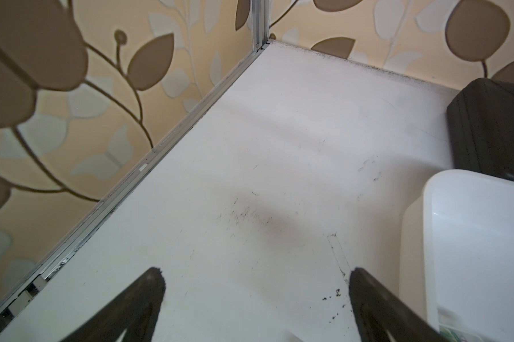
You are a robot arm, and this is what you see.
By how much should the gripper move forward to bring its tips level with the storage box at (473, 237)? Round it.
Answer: 0.11 metres
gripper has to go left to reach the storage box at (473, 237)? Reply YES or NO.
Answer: NO
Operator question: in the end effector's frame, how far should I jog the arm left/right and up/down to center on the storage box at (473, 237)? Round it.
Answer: 0.27 metres to the right, 0.09 metres down
